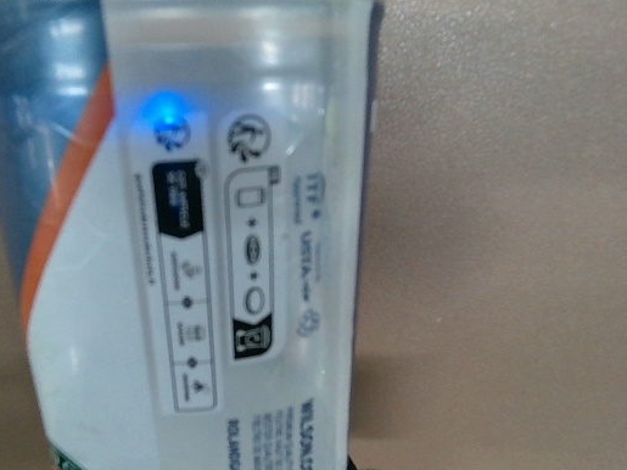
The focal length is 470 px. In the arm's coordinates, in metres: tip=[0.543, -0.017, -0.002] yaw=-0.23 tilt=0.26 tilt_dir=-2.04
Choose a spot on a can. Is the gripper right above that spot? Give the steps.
Can: pixel (224, 253)
Spot straight below the gripper: (218, 438)
Error right in the image ~ 0.011 m
Error up in the image ~ 0.091 m
Image right, in the arm's axes = (cos(yaw), sin(yaw)) = (cos(-0.23), sin(-0.23)) = (0.974, -0.228)
Image up, in the arm's axes = (-sin(yaw), cos(yaw)) = (0.228, 0.974)
Move = error right * image right + error up * image up = 0.011 * (0.974, -0.228) + 0.091 * (0.228, 0.974) = (0.031, 0.086) m
Goal = tip + move = (0.543, -0.017) + (0.031, 0.086) = (0.574, 0.069) m
Length of the move = sqrt(0.031**2 + 0.086**2) = 0.091 m
Lined up (within 0.02 m)? 0.091 >= 0.02, so no
